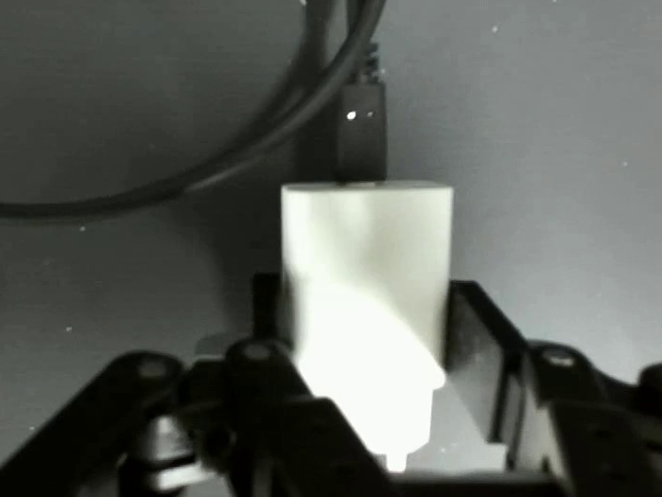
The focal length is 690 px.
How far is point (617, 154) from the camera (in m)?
0.196
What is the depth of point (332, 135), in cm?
19.1
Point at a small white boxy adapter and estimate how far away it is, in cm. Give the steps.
Pixel: (366, 233)
Edges: (291, 326), (444, 326)
Size in the image = 444 − 291 = 153 px
Real size ≈ 3.6 cm
Distance = focal length × real size ÷ size in the image = 690 × 3.6 ÷ 153 = 16.2 cm
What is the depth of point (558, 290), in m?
0.203
